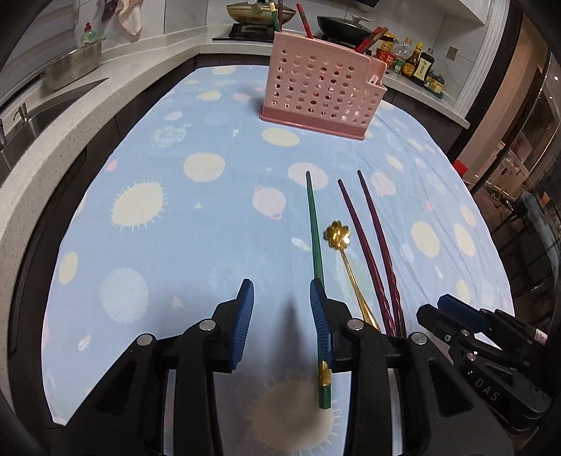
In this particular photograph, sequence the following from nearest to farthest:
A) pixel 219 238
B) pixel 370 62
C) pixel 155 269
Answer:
pixel 155 269 → pixel 219 238 → pixel 370 62

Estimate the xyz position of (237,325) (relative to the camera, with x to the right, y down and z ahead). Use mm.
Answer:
(-18, 40, 82)

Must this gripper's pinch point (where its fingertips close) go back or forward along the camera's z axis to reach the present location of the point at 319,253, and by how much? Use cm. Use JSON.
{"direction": "forward", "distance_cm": 5.9}

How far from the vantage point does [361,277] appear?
184 millimetres

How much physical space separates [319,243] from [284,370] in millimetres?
114

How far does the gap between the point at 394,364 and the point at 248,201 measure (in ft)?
0.599

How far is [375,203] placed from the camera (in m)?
0.243

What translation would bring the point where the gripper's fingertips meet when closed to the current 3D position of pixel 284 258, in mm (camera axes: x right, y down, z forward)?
(3, -9, 51)

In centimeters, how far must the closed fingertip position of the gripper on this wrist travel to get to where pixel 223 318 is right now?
5.2

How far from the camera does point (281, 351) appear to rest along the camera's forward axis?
13.7 cm

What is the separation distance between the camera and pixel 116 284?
136 millimetres

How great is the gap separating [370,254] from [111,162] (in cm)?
32.7

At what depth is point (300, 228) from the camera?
202 mm

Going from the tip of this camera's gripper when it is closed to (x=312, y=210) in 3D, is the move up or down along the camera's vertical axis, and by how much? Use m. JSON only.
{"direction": "up", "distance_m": 0.052}

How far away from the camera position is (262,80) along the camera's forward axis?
0.412m

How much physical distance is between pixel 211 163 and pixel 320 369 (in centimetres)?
23.0

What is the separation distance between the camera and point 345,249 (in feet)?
0.649

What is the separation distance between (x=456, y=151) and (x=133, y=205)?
1439 mm

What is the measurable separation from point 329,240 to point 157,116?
32.3cm

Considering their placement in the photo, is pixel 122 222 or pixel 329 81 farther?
pixel 329 81

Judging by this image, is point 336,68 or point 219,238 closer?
point 219,238

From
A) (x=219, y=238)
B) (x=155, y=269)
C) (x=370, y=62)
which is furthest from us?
(x=370, y=62)

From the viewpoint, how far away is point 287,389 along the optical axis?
0.121 metres

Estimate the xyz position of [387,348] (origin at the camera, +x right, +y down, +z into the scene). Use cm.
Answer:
(4.1, 4.7, 6.7)

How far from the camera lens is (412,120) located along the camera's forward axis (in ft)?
1.628

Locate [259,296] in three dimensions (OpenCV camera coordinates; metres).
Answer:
(-0.016, 0.053, 0.159)

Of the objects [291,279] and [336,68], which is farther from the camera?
[336,68]
